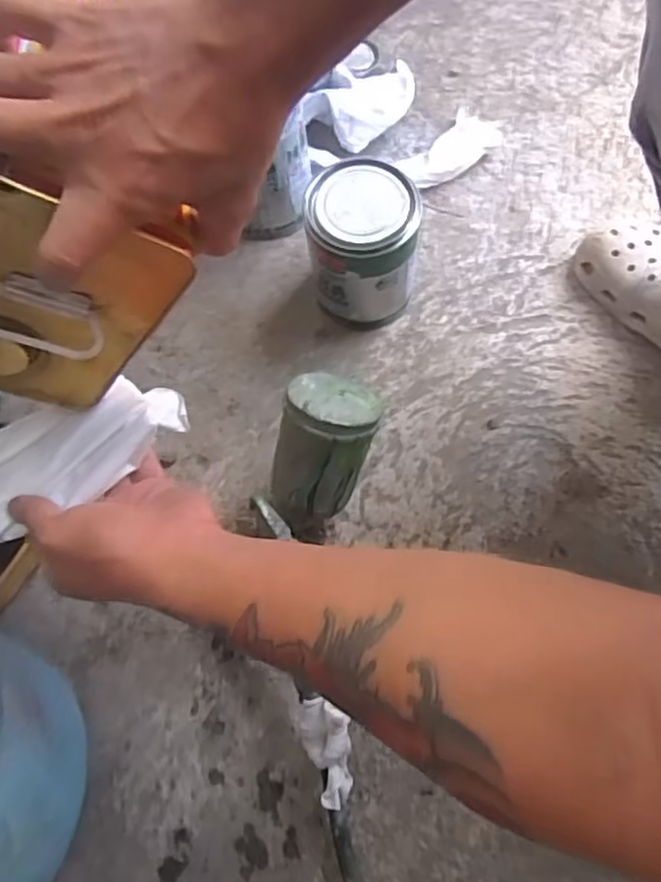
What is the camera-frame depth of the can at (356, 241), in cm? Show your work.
Edge pixels: (363, 156), (363, 327)
Real span across the view ≈ 16.6 cm
Apparent span = 327 - 156 = 171 px
Focal length ≈ 670 px
Depth = focal length · real span / apparent span = 670 · 16.6 / 171 = 65.0 cm
